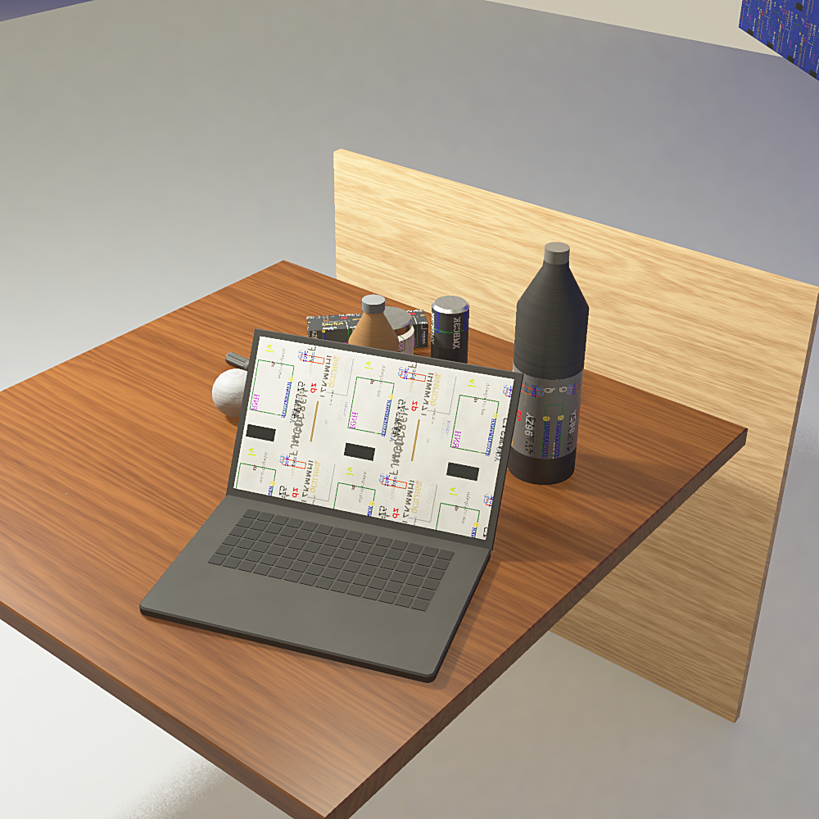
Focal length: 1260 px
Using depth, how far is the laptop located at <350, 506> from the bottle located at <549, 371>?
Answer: ~29 cm
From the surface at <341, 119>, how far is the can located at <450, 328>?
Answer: ~338 cm
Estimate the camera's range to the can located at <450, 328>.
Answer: ~175 cm
